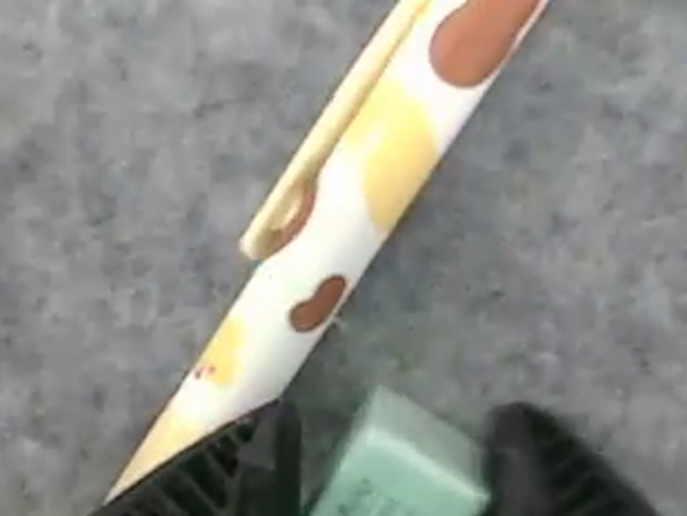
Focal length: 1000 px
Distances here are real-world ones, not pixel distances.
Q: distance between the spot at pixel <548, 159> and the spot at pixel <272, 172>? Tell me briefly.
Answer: Approximately 3.4cm.
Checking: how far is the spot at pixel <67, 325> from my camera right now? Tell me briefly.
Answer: Around 13.1cm.
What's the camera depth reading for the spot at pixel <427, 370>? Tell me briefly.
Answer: About 12.3cm.
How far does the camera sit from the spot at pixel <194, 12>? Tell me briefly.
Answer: Close to 12.4cm.
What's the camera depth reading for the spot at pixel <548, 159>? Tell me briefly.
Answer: Roughly 11.9cm from the viewpoint.
